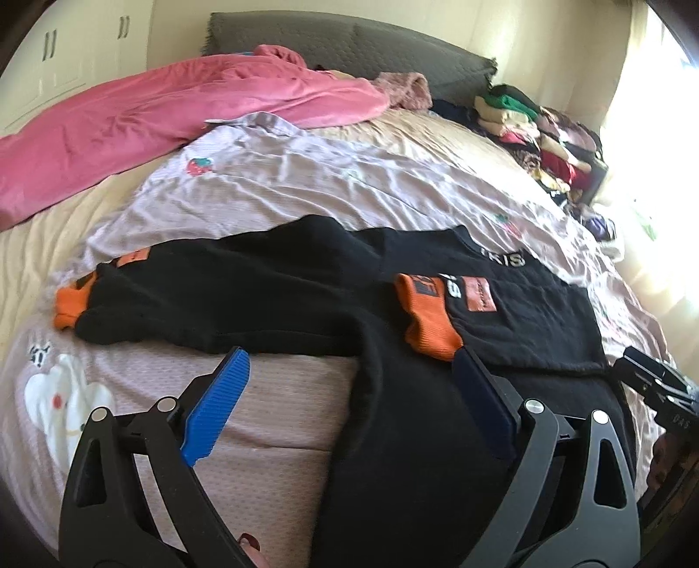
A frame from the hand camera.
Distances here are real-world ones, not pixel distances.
pixel [188, 204] / pixel [549, 324] distance ... 50.3 centimeters
Euclidean distance the black sweater at [306, 289] to pixel [176, 104] ... 61.0 centimeters
the black sweater at [306, 289] distance from viewpoint ... 22.8 centimeters
est. distance the orange cuff at [430, 323] to the pink blanket at [175, 114] ... 67.2 centimeters
measured depth of the pink blanket at [175, 114] ... 44.2 centimeters
pixel [176, 104] camera depth ... 44.5 centimeters
the orange cuff at [430, 323] range from camera ... 22.0 centimeters
